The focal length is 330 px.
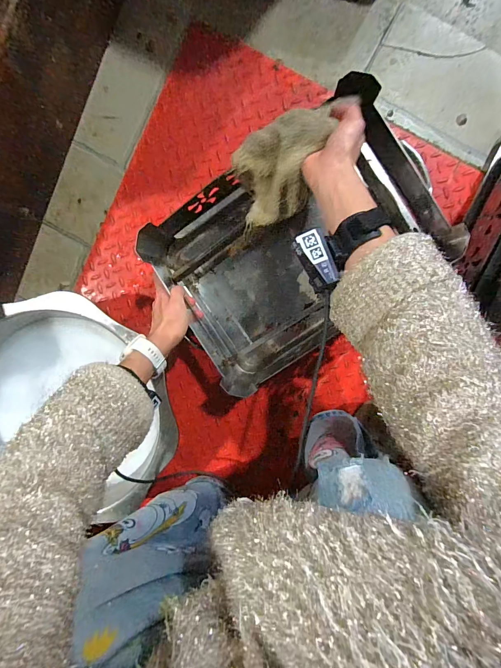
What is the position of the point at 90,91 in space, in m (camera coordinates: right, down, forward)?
(-0.270, -0.409, 0.550)

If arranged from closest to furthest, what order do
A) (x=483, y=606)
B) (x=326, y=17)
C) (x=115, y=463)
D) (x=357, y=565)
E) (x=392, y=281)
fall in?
(x=483, y=606) → (x=357, y=565) → (x=392, y=281) → (x=115, y=463) → (x=326, y=17)

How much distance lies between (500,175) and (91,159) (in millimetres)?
664

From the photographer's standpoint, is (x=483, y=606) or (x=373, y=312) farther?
(x=373, y=312)

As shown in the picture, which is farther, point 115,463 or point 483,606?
point 115,463

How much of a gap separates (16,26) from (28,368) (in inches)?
18.87

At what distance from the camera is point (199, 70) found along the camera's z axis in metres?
0.538

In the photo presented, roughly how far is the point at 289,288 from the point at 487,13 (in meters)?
0.645

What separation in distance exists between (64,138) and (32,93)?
3.36 inches

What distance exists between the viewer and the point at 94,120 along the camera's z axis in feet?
1.832

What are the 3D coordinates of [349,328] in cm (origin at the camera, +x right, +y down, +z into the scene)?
(10.5, -0.6, 34.6)

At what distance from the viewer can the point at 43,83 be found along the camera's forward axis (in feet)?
1.571

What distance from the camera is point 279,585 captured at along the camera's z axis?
18.7 centimetres

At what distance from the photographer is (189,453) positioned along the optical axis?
619 mm

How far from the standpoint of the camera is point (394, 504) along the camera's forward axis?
0.209 m

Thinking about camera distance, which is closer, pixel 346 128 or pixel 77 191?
pixel 346 128

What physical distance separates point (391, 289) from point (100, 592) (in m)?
0.369

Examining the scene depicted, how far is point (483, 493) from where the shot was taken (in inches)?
7.16

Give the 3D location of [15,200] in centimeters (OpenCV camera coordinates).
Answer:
(-37.3, -21.2, 51.7)

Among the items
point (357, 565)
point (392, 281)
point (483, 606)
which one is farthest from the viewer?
point (392, 281)

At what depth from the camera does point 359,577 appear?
0.520ft

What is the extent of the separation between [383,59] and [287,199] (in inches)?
11.57

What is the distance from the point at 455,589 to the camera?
0.449 ft
